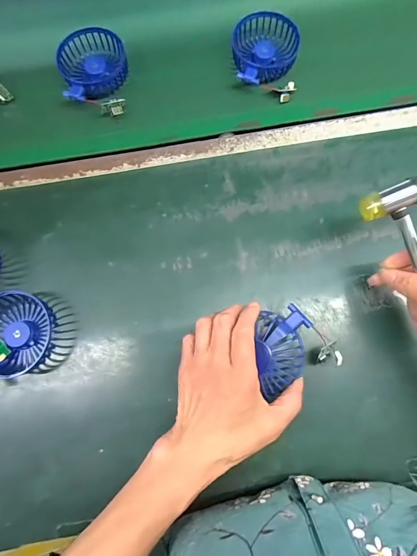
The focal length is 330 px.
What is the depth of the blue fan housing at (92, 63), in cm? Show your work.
Edge pixels: (92, 26), (92, 99)
Physical size ≈ 9.7 cm
Size in the image = 99 - 26 = 73 px
Distance = focal length * physical size / size in the image = 330 * 9.7 / 73 = 43.8 cm
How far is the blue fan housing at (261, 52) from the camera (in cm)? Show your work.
Edge pixels: (265, 10), (265, 83)
Physical size ≈ 9.8 cm
Size in the image = 83 - 10 = 73 px
Distance = focal length * physical size / size in the image = 330 * 9.8 / 73 = 44.3 cm
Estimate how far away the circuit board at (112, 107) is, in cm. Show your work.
Edge pixels: (99, 105), (125, 105)
Physical size ≈ 3.3 cm
Size in the image = 125 - 99 = 26 px
Distance = focal length * physical size / size in the image = 330 * 3.3 / 26 = 41.9 cm
